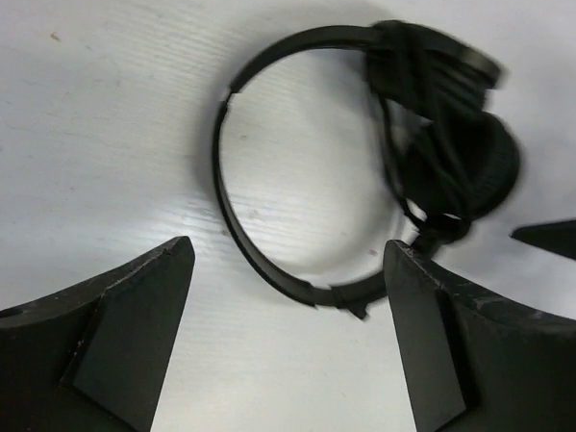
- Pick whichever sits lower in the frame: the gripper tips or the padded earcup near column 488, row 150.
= the gripper tips
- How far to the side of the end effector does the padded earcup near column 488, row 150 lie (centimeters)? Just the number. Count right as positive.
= 11.1
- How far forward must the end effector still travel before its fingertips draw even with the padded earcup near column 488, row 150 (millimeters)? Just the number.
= 77
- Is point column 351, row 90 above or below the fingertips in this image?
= above
